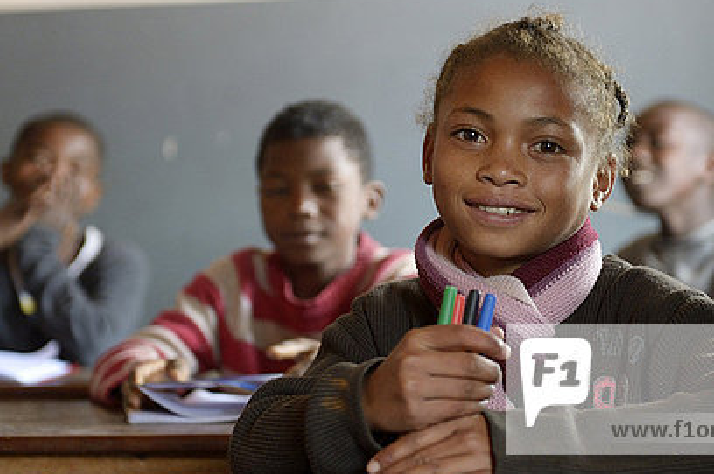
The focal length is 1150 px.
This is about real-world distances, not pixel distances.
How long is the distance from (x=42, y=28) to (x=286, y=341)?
1999mm

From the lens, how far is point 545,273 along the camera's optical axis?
1192 millimetres

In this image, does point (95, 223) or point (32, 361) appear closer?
point (32, 361)

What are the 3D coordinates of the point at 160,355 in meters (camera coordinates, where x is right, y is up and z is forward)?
(-0.35, -0.21, 2.09)

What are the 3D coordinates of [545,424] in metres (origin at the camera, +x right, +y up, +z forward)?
(0.15, -0.15, 0.92)

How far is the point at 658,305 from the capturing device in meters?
1.13

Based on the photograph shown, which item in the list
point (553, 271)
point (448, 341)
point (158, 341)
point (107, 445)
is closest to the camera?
point (448, 341)

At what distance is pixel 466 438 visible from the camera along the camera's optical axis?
92cm

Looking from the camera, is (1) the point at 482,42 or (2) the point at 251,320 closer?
(1) the point at 482,42

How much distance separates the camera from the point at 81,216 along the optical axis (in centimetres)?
366

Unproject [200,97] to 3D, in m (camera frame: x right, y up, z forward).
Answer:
(-0.49, 0.44, 3.62)

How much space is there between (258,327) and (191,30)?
5.25 ft

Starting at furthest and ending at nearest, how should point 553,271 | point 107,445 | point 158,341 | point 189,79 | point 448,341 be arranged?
point 189,79
point 158,341
point 107,445
point 553,271
point 448,341

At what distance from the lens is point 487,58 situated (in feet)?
3.99

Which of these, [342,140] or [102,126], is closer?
[342,140]

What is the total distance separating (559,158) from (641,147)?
2318 mm

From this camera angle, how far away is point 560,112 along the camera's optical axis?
1193 mm

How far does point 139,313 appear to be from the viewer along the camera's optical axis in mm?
3588

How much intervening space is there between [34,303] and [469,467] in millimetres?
2767

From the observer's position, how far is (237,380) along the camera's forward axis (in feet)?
5.70

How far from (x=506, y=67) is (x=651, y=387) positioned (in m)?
0.36

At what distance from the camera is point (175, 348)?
2.20 metres

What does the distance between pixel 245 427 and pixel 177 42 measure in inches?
105
